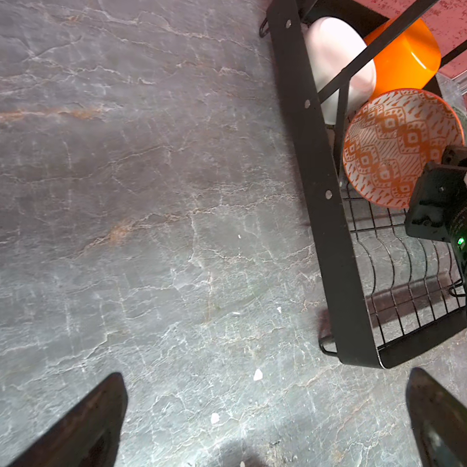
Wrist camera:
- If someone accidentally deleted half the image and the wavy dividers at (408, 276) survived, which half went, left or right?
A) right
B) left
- B
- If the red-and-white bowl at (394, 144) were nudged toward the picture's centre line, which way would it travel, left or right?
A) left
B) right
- A
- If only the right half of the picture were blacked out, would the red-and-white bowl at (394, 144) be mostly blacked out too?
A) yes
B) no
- A
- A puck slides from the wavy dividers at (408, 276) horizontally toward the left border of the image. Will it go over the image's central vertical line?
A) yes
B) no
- A
